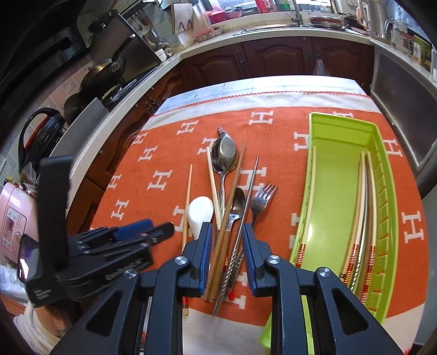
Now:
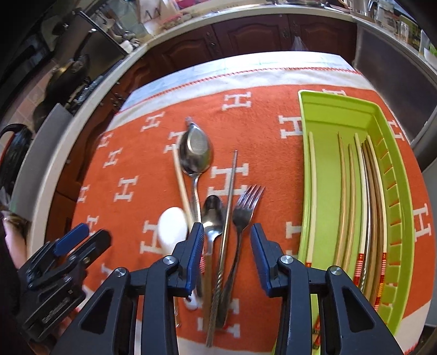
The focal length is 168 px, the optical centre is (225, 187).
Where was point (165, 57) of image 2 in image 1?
[196, 69]
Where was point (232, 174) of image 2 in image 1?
[252, 174]
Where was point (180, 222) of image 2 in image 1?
[207, 208]
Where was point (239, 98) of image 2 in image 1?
[263, 116]
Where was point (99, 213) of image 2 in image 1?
[130, 198]
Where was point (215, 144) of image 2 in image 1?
[241, 150]
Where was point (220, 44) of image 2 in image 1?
[248, 63]
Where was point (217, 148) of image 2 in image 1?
[243, 153]
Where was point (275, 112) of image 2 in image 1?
[291, 129]
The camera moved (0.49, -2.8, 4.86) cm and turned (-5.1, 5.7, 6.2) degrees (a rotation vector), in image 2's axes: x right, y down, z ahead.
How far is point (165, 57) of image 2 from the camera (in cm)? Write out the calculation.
Match in image 1: (196, 69)
Lens distortion: too large to triangulate
Estimated depth: about 66.3 cm
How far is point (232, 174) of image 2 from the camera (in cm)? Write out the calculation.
Match in image 1: (252, 174)
Lens distortion: small
Corrected for the turn = (252, 174) rotated by (5.1, -5.7, -6.2) degrees = (233, 157)
Parallax in y = 157 - 174 = -17 px
Pixels from centre = 157 - 187 = -30 px
Depth = (focal length * move down - pixels from centre * move ahead) / parallax = (168 * (-2.8) - (-30) * 4.86) / (-17) = (-470.4 - (-145.8)) / (-17) = -324.6 / (-17) = 19.1 cm
